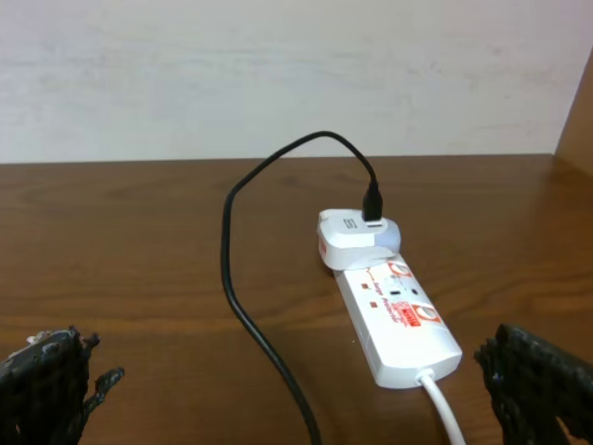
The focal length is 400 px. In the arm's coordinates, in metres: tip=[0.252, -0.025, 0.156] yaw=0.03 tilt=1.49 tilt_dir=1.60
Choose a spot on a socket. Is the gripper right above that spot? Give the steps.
Socket: at (397, 314)
Spot straight below the gripper: below the picture
Offset right in the picture ≈ 0.086 m
Offset up in the picture ≈ 0.157 m
Picture right, in the arm's axes = (cos(yaw), sin(yaw)) = (cos(0.03), sin(0.03)) = (1.000, 0.030)
Picture up, in the arm's axes = (-sin(yaw), cos(yaw)) = (-0.030, 1.000)
Move = offset right · picture right + offset up · picture up = 0.086 · (1.000, 0.030) + 0.157 · (-0.030, 1.000) = (0.081, 0.160) m
Target = tip + move = (0.252, -0.025) + (0.081, 0.160) = (0.333, 0.135) m
Distance to move = √(0.081² + 0.160²) = 0.179 m
Lined up (within 0.02 m)? 0.179 ≥ 0.02, so no
